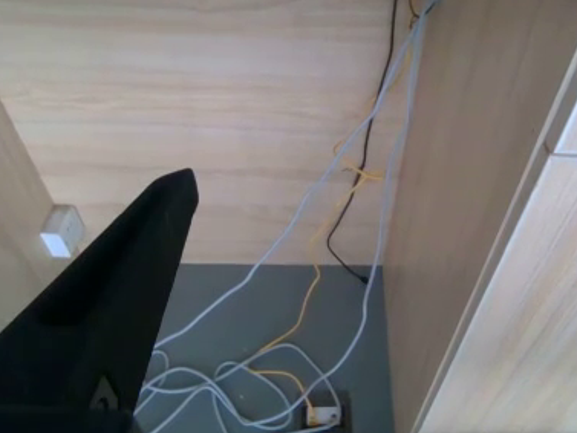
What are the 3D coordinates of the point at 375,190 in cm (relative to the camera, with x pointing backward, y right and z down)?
(-112.5, 19.6, -5.5)

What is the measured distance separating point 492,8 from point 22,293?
105.0 centimetres

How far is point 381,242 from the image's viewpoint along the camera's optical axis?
1254 millimetres

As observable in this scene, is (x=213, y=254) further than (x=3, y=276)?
Yes

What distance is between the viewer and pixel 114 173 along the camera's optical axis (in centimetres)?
116.3

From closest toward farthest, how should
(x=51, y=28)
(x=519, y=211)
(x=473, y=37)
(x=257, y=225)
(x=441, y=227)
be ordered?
(x=519, y=211) < (x=473, y=37) < (x=441, y=227) < (x=51, y=28) < (x=257, y=225)

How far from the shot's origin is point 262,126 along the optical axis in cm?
102.9

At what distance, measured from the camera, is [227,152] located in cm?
109.0

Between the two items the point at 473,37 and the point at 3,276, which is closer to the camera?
the point at 473,37

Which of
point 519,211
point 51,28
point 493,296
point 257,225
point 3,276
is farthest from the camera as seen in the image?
point 257,225

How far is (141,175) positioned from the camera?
1.161 metres

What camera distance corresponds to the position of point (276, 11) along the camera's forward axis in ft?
2.792

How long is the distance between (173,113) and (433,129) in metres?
0.522

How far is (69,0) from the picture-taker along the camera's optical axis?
0.879 meters

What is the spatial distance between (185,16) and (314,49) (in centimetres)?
21.9

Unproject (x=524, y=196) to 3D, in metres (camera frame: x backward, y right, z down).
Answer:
(-0.390, 0.190, -0.015)

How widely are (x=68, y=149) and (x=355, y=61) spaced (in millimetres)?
626

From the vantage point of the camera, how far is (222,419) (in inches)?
44.31

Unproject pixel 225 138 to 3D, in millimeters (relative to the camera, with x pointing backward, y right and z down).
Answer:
(-1062, -123, -156)

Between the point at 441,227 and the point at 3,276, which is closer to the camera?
the point at 441,227

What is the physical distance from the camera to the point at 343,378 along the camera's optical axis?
115.3 centimetres

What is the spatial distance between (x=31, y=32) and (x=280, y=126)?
1.474 ft

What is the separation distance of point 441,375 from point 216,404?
2.023ft
